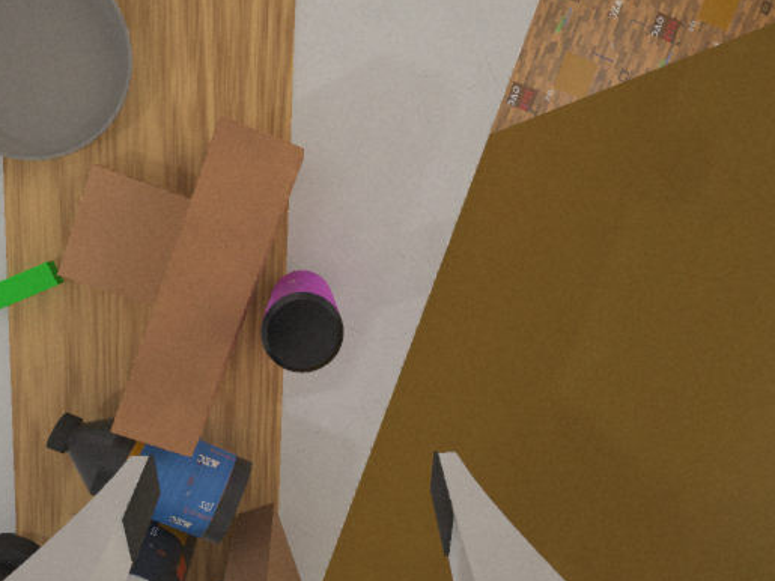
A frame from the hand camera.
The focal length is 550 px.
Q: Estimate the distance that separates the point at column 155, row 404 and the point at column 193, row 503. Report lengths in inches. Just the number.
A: 3.5
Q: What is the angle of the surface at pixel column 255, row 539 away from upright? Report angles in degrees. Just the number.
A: 0
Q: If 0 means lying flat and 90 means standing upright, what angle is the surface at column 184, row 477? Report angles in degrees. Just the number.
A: 33
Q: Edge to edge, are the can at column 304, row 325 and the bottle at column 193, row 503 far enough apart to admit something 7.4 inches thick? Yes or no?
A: No
